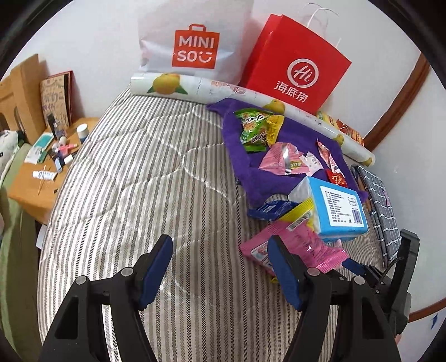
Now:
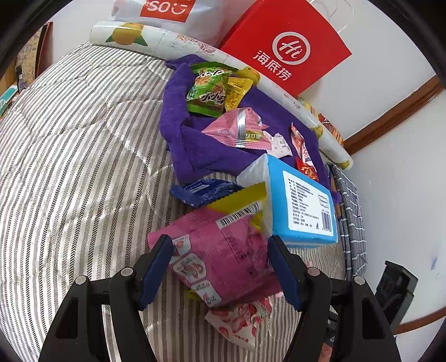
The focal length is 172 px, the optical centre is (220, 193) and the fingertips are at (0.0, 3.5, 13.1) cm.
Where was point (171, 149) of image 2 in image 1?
[243, 184]
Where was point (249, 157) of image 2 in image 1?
[295, 180]
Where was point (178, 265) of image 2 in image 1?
[266, 261]
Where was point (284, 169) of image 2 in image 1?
[320, 184]
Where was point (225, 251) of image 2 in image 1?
[296, 244]
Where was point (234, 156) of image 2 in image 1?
[286, 182]
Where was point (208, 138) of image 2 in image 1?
[267, 173]
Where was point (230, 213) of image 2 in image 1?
[294, 221]
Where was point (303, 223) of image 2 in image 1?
[339, 220]
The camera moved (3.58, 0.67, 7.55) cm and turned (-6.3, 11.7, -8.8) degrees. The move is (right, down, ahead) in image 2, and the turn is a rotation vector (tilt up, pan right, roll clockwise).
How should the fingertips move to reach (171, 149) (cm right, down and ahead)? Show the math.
Same point in image 1: (243, 184)
Lens distortion: too large to triangulate
Estimated depth: about 15.1 cm
Right of the camera: about -4.5 cm
Down from the camera: about -4.1 cm
From the fingertips = (right, down, depth) - fingertips = (-4.5, -4.1, 15.1) - (0.0, 3.5, 13.1) = (-4.5, -7.6, 2.0) cm
Between the fingers? no
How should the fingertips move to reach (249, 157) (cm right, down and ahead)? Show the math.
Same point in image 1: (295, 180)
Lens distortion: too large to triangulate
Estimated depth: about 18.5 cm
Right of the camera: about 3.2 cm
Down from the camera: about -4.0 cm
From the fingertips = (right, down, depth) - fingertips = (3.2, -4.0, 18.5) - (0.0, 3.5, 13.1) = (3.2, -7.5, 5.4) cm
Between the fingers? no
